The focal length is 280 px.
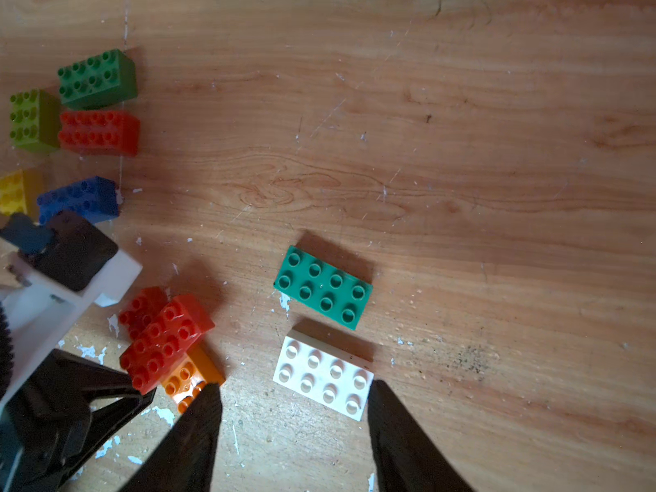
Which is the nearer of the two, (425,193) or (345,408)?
(345,408)

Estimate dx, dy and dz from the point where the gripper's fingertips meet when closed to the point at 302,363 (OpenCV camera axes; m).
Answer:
(-0.008, 0.028, 0.098)

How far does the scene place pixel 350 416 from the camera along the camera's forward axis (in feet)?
0.62

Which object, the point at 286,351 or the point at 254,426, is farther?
the point at 254,426

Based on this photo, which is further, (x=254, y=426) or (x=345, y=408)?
(x=254, y=426)

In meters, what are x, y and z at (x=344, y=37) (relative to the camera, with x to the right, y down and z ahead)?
(0.012, -0.156, 0.222)

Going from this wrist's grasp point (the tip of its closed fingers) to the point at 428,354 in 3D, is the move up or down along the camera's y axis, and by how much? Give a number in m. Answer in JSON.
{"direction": "down", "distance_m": 0.022}

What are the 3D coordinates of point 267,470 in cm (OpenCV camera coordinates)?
(-4.8, 16.1, 21.2)

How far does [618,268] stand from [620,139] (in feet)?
0.26

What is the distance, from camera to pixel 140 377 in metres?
0.19

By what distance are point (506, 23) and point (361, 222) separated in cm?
16.6

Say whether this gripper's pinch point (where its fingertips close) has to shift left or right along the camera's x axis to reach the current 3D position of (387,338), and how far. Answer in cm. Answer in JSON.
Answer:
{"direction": "right", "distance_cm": 5.2}

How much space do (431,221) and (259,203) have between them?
132 mm

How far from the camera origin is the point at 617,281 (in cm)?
19.7

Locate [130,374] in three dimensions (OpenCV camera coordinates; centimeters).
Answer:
(-15.0, 9.1, 19.4)

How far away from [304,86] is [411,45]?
8.5cm

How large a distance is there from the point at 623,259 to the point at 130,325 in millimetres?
351

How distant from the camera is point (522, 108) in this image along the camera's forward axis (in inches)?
8.15

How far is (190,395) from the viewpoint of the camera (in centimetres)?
20.5

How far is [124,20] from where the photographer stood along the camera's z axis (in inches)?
9.61

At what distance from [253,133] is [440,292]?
0.19m

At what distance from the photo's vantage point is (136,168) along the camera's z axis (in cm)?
23.6

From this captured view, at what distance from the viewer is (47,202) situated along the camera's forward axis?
0.713ft

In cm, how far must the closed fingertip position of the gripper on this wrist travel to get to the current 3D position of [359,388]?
10.3

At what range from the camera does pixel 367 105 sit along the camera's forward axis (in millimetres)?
218
